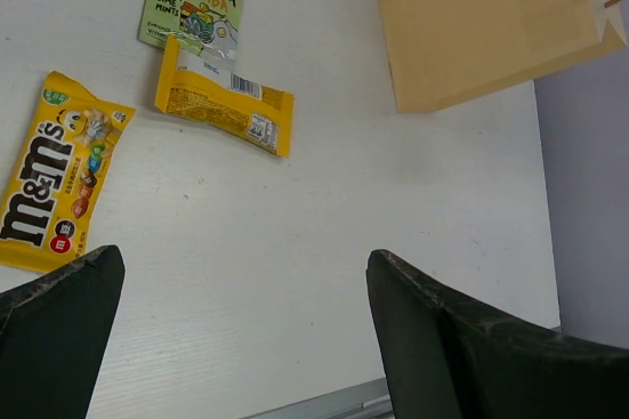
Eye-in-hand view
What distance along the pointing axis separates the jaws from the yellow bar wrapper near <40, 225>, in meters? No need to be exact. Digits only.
0.09
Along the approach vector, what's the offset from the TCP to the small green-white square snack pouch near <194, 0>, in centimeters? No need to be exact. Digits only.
30
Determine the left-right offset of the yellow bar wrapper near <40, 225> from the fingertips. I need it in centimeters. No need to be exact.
14 to the left
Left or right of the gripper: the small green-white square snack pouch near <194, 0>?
left
